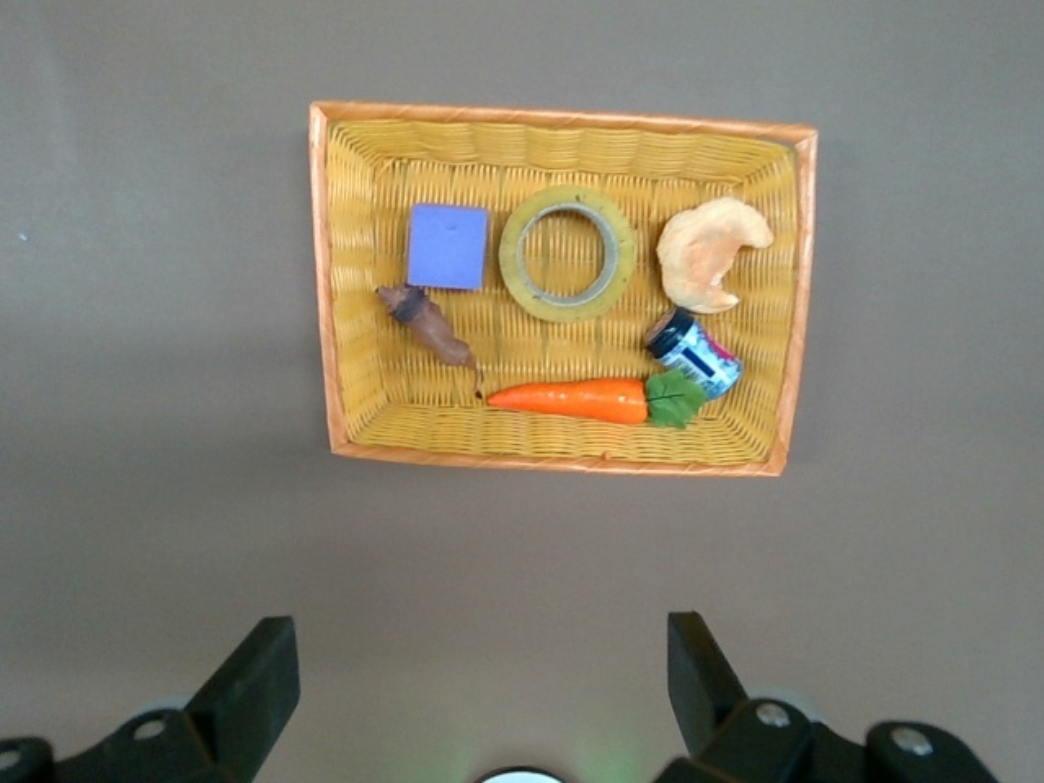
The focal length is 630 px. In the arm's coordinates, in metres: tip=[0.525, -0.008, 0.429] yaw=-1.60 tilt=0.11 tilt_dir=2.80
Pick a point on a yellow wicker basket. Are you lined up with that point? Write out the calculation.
Yellow wicker basket: pixel (400, 406)
Spot straight below the gripper: (524, 357)
Offset right in the picture ≈ -0.115 m
Offset up in the picture ≈ -0.043 m
Picture right, in the arm's axes = (cos(yaw), sin(yaw)) = (cos(-1.60), sin(-1.60)) = (-0.029, -1.000)
Picture up, in the arm's axes = (-sin(yaw), cos(yaw)) = (1.000, -0.029)
Move = offset right × picture right + offset up × picture up = -0.115 × (-0.029, -1.000) + (-0.043) × (1.000, -0.029) = (-0.040, 0.116) m
Target = tip + move = (0.525, -0.008) + (-0.040, 0.116) = (0.485, 0.108) m
Distance to move = √((-0.040)² + 0.116²) = 0.123 m
Lined up (within 0.02 m)? 0.123 ≥ 0.02, so no
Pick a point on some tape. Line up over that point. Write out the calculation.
Tape: pixel (589, 203)
Spot straight below the gripper: (524, 357)
Offset right in the picture ≈ 0.054 m
Offset up in the picture ≈ 0.133 m
Picture right, in the arm's axes = (cos(yaw), sin(yaw)) = (cos(-1.60), sin(-1.60)) = (-0.029, -1.000)
Picture up, in the arm's axes = (-sin(yaw), cos(yaw)) = (1.000, -0.029)
Move = offset right × picture right + offset up × picture up = 0.054 × (-0.029, -1.000) + 0.133 × (1.000, -0.029) = (0.131, -0.058) m
Target = tip + move = (0.525, -0.008) + (0.131, -0.058) = (0.656, -0.066) m
Distance to move = √(0.131² + (-0.058)²) = 0.143 m
Lined up before moving (within 0.02 m)? 0.143 ≥ 0.02, so no
